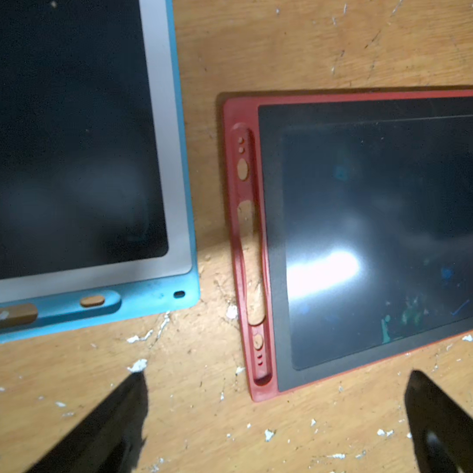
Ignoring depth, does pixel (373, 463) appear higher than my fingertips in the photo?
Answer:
No
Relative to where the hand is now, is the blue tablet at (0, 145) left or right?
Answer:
left
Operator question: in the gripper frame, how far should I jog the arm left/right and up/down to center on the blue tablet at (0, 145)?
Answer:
Left: 0.093 m, up: 0.063 m
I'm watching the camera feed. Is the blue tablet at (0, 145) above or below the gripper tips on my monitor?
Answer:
Above
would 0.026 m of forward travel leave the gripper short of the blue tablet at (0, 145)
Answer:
Yes
